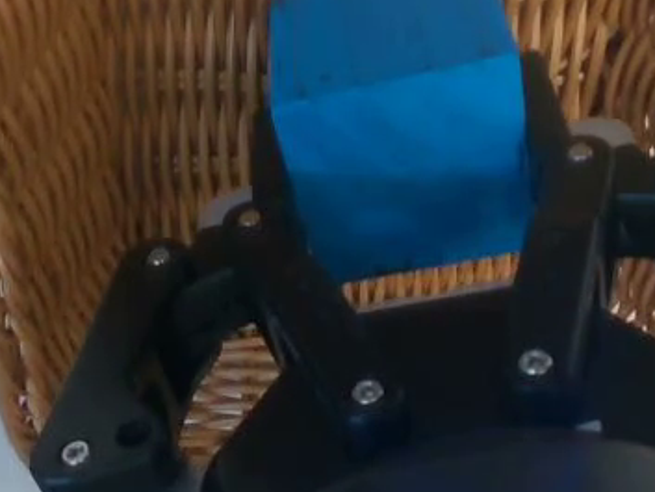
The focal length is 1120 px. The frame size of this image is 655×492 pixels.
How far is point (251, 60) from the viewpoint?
0.287m

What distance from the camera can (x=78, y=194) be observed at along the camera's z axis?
0.294m

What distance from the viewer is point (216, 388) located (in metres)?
0.349

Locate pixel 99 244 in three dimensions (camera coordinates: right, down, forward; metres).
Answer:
(-0.064, -0.001, 0.315)

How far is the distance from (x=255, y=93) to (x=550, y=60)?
7.5 cm

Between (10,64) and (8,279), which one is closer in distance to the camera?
(10,64)

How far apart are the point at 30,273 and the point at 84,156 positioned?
0.033m

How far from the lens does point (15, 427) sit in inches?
12.10

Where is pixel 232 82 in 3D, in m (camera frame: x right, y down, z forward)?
(-0.024, -0.042, 0.292)

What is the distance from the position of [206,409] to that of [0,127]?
4.93 inches

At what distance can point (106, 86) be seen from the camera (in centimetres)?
29.6

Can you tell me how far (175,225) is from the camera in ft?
1.062

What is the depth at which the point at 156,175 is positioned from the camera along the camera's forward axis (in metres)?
0.314

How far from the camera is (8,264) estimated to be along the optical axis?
0.272m

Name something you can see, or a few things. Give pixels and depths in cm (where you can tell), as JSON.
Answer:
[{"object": "blue cube", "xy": [399, 134]}, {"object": "basket", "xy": [47, 47], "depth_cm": 26.5}]

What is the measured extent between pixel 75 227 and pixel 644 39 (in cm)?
15.1
